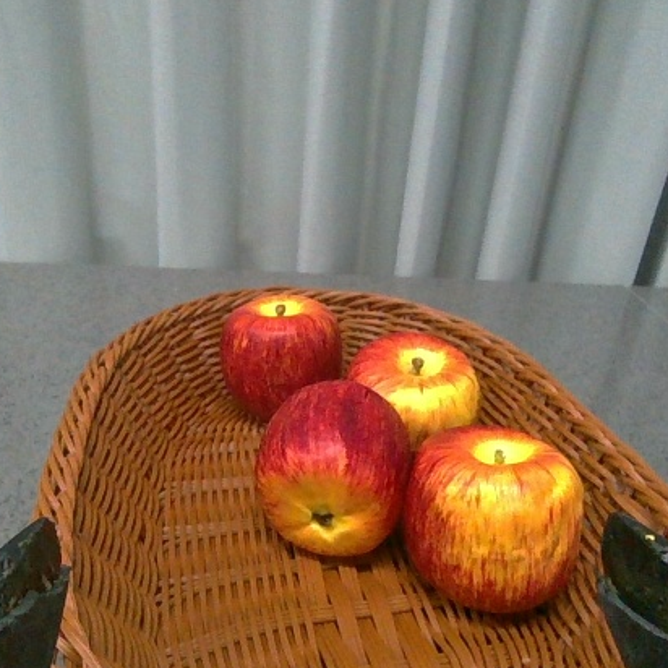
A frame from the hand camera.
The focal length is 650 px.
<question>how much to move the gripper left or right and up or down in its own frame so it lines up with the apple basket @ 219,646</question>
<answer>Left 2.4 centimeters / down 13.8 centimeters.</answer>
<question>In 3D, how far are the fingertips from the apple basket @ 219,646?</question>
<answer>Roughly 16.5 centimeters.</answer>
